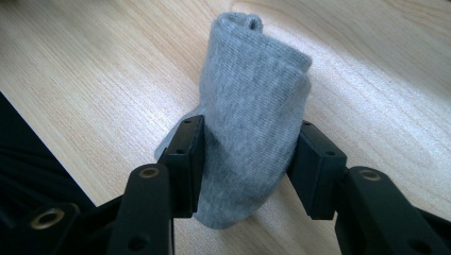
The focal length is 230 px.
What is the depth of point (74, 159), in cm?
13.9
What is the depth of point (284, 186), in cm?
11.5
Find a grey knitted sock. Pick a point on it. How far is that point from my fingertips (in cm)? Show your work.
Where the fingertips would meet: pixel (243, 145), depth ≈ 11.2 cm
Grey knitted sock: pixel (255, 85), depth ≈ 7.5 cm
Forward = object depth − fingertip depth = 7.5 − 11.2 = -3.7 cm
Right of the fingertips ≈ 0.1 cm
Down from the fingertips ≈ -2.2 cm
Total distance = √(forward² + right² + down²) = √((-3.7)² + 0.1² + (-2.2)²) = 4.3 cm
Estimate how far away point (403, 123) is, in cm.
10.6
